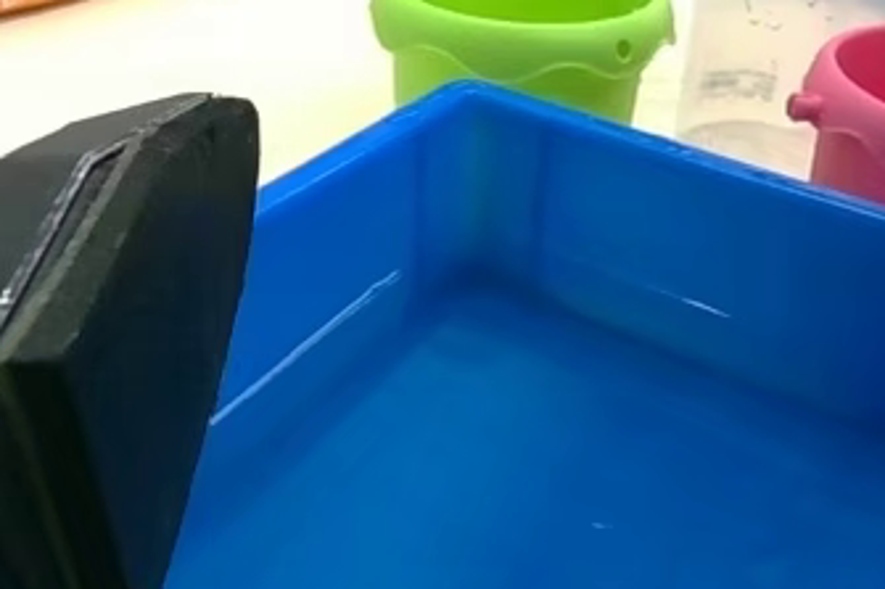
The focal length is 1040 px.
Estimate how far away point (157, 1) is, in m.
0.641
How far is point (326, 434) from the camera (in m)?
0.294
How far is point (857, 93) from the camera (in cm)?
31.9
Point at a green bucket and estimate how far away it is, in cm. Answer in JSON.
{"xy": [505, 38], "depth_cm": 38.5}
